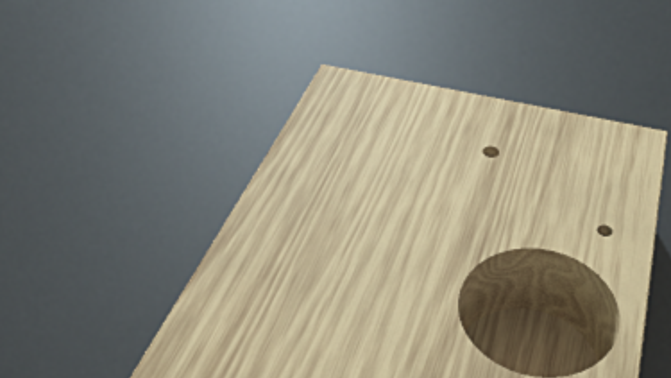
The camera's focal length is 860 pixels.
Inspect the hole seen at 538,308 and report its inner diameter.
2 inches

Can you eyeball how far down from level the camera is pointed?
44 degrees

